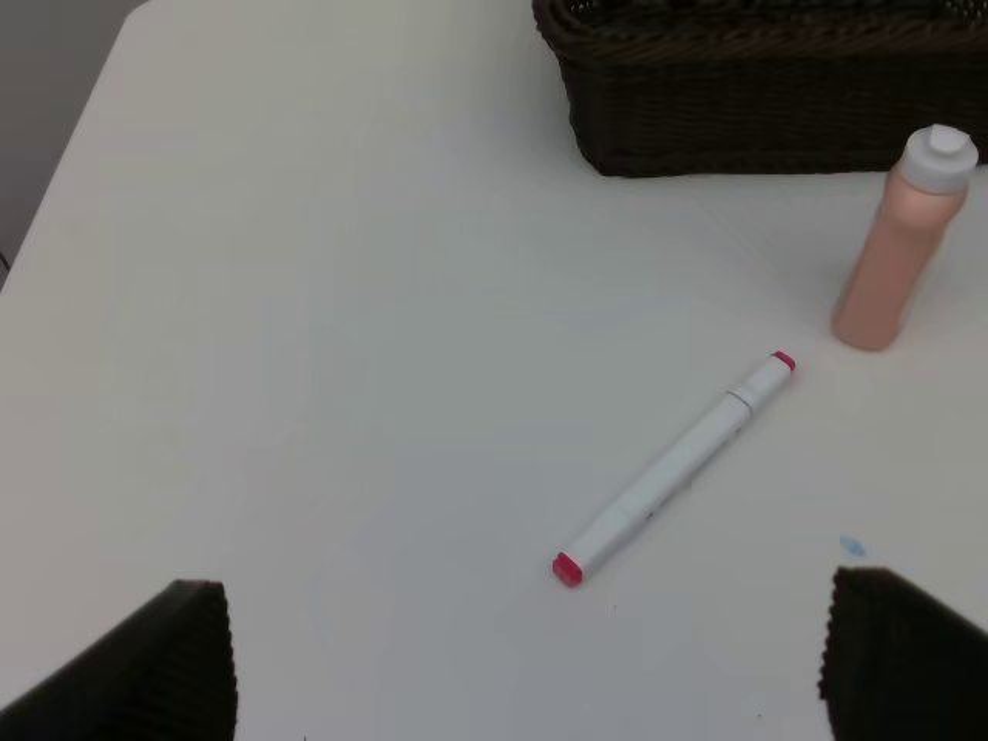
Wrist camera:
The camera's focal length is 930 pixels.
Euclidean distance, fingertips → the dark brown woven basket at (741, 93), in centimetres?
=> I'd put it at 38.0 centimeters.
If I wanted my jaws lined up with the white red-ended marker, how far would I slide sideways, in centimetres?
=> About 7.0 centimeters right.
I need the approach-axis distance from the fingertips to the white red-ended marker. Use centimetres.
=> 23.6 centimeters forward.
